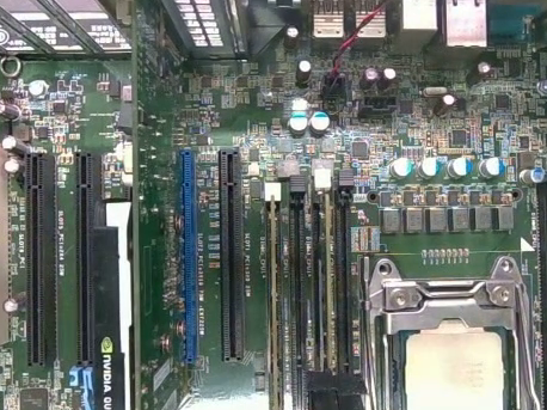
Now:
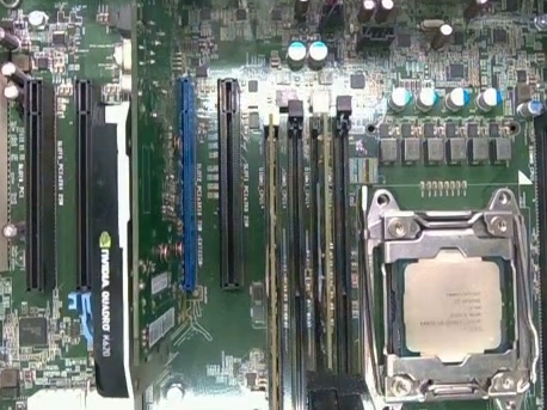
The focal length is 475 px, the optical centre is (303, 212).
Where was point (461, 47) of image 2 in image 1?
[463, 113]
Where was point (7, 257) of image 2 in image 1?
[8, 329]
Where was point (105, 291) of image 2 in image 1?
[107, 396]
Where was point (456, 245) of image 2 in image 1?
[458, 316]
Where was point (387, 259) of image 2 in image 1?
[389, 331]
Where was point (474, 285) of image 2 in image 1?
[476, 355]
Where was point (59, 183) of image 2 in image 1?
[59, 253]
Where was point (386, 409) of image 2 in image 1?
out of view
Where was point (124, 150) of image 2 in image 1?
[126, 254]
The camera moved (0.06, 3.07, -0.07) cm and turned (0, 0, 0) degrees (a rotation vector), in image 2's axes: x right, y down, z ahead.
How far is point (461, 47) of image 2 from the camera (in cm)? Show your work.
In image 1: (463, 113)
Lens distortion: small
Corrected for the turn = (463, 113) rotated by (0, 0, 0) degrees = (463, 113)
Shift in y = 113 - 47 = 66 px
Pixels from centre = 113 - 212 = -99 px
Depth = (focal length · move down - pixels from centre · move ahead) / shift = (475 · 3.07 - (-99) · (-0.07)) / 66 = (1458.25 - 6.93) / 66 = 1451.32 / 66 = 22.0 cm
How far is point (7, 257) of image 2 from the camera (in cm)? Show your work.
In image 1: (8, 329)
Lens distortion: small
Corrected for the turn = (8, 329) rotated by (0, 0, 0) degrees = (8, 329)
Shift in y = 329 - 257 = 72 px
Pixels from centre = 329 - 212 = 117 px
Depth = (focal length · move down - pixels from centre · move ahead) / shift = (475 · 3.07 - 117 · (-0.07)) / 72 = (1458.25 - (-8.19)) / 72 = 1466.44 / 72 = 20.4 cm
